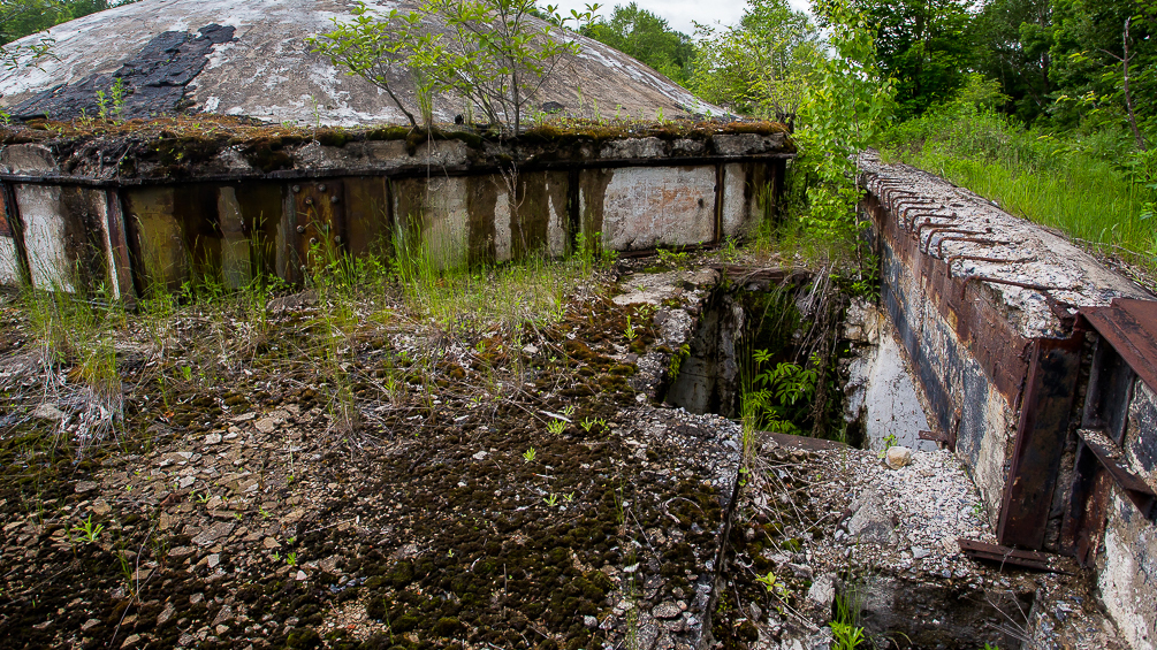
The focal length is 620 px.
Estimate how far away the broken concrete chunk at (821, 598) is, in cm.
186.1
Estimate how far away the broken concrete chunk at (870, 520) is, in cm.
208.8
